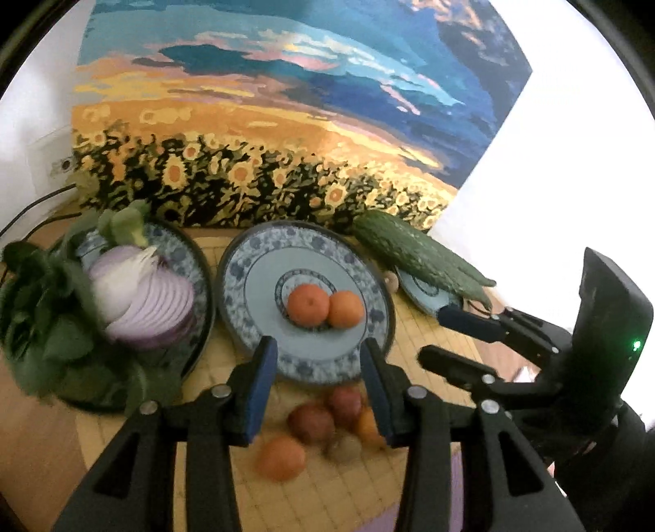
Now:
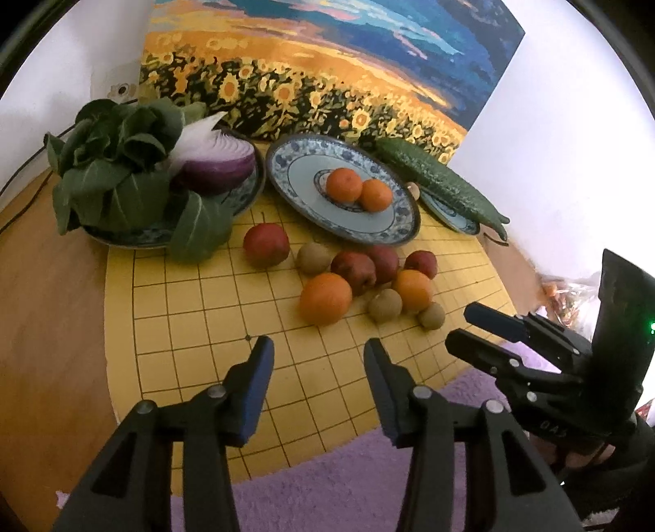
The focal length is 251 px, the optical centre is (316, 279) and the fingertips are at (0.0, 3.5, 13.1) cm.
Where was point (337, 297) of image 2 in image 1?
[291, 464]
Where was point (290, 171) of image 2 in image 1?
[247, 285]
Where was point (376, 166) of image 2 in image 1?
[350, 254]
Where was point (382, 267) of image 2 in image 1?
[341, 415]
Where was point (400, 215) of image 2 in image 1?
[373, 321]
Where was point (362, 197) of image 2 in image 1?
[329, 316]
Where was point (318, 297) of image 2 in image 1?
[273, 464]
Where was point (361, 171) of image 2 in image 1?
[333, 264]
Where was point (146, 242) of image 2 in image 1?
[105, 406]
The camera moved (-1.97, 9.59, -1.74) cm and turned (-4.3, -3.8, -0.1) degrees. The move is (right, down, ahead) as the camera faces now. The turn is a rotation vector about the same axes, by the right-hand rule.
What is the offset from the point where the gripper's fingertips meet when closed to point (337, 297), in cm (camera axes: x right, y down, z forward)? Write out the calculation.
Match in image 1: (291, 464)
Lens distortion: too large to triangulate
Estimated depth: about 15.1 cm
Right of the camera = (x - centre x) * depth / focal length = (337 - 316) * 15.1 / 251 = 1.3 cm
Down from the camera = (y - centre y) * depth / focal length = (297 - 279) * 15.1 / 251 = 1.1 cm
From the fingertips = (right, down, depth) - fingertips = (1.3, 1.1, 15.1) - (0.0, 3.5, 13.1) = (1.3, -2.4, 2.0) cm
Between the fingers? no
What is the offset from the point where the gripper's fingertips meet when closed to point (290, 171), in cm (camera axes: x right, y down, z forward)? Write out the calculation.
Match in image 1: (247, 285)
Lens distortion: too large to triangulate
Estimated depth: about 23.4 cm
Right of the camera: about -2.7 cm
Down from the camera: about -10.8 cm
From the fingertips = (right, down, depth) - fingertips = (-2.7, -10.8, 23.4) - (0.0, 3.5, 13.1) = (-2.7, -14.3, 10.3) cm
Between the fingers? no
